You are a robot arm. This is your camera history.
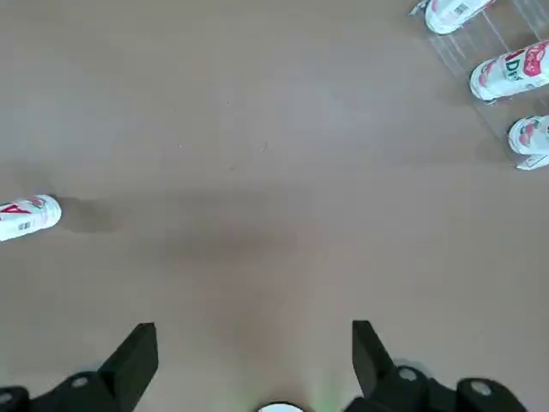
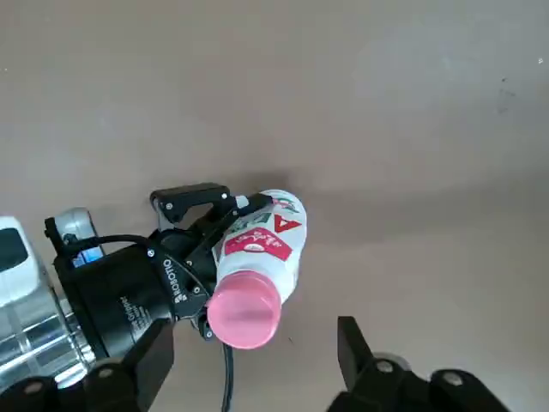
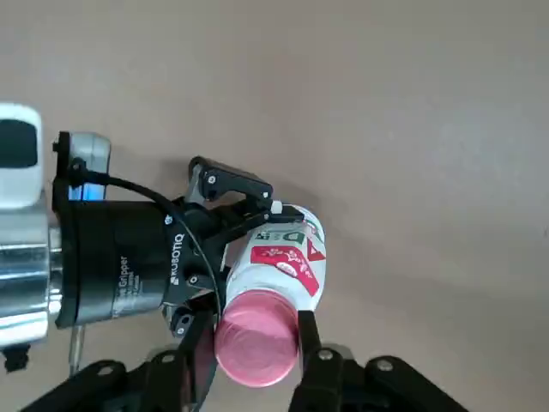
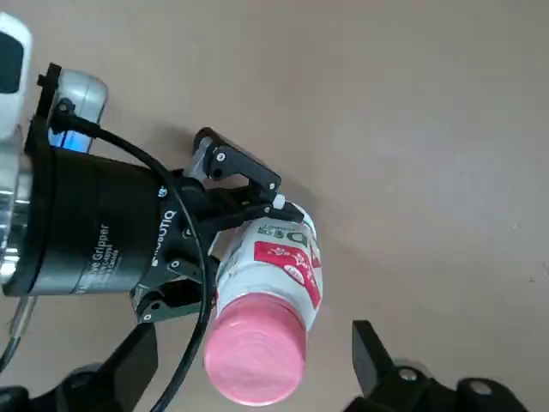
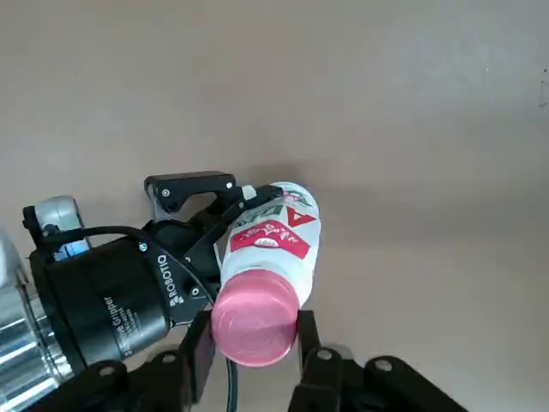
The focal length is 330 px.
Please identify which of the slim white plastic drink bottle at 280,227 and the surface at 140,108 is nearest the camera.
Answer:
The slim white plastic drink bottle at 280,227, I think.
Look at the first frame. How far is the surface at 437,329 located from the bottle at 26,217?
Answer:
About 800 mm apart.
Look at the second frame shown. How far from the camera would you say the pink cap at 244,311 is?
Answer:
The pink cap at 244,311 sits about 181 mm away.
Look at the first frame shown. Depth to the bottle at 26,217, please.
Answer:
The bottle at 26,217 sits about 568 mm away.
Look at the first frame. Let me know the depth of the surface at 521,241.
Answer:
628 mm, roughly.
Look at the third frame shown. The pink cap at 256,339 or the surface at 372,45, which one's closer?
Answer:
I'd say the pink cap at 256,339.
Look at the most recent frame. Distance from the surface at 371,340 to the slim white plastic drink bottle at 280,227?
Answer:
About 227 mm, straight-line.
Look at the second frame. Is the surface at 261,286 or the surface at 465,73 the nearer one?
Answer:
The surface at 261,286 is closer.
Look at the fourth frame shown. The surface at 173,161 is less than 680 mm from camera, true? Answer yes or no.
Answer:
yes
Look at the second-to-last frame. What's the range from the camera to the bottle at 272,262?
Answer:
The bottle at 272,262 sits about 166 mm away.
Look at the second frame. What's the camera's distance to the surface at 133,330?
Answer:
I'd estimate 219 mm.
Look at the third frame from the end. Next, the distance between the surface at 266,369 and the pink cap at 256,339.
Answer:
About 14 mm.
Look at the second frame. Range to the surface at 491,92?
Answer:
319 mm or so.
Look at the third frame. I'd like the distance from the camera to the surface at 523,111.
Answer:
About 306 mm.
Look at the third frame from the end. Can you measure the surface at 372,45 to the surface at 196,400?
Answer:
Close to 316 mm.
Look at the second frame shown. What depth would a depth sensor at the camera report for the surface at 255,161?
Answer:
The depth is 357 mm.
